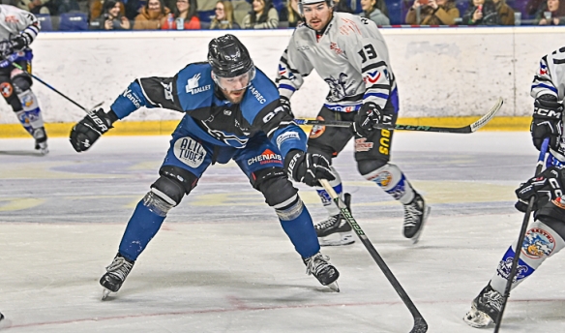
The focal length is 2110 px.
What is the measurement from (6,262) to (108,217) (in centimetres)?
222

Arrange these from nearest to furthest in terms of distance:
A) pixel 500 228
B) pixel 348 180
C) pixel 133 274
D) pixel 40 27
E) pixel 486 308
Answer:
pixel 486 308, pixel 133 274, pixel 500 228, pixel 348 180, pixel 40 27

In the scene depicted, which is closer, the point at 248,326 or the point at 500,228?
the point at 248,326

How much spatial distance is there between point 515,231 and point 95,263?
2.26 metres

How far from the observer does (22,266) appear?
8461mm

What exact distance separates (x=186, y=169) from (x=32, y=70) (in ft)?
37.1

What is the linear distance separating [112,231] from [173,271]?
1746 millimetres

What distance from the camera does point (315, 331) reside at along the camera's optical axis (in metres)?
6.41

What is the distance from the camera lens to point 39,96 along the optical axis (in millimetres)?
18664

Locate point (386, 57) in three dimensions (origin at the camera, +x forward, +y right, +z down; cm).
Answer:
(939, 46, -49)

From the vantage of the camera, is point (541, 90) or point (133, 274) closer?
point (541, 90)

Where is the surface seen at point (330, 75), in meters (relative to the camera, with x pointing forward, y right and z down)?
(9.63, 0.22, -0.41)

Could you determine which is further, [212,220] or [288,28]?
[288,28]

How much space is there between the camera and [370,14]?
63.3 ft

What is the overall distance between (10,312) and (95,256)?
6.38 ft

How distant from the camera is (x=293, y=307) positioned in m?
7.09

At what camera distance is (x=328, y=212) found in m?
10.2

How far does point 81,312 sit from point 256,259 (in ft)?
6.19

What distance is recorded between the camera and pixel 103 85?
18.6 metres

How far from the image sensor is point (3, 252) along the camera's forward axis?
9.03 metres

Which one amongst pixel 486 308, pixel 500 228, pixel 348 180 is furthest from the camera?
pixel 348 180

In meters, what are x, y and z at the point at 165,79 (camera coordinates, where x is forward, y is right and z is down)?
(7.33, -0.40, -0.30)

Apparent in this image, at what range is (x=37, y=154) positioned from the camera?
54.3 ft
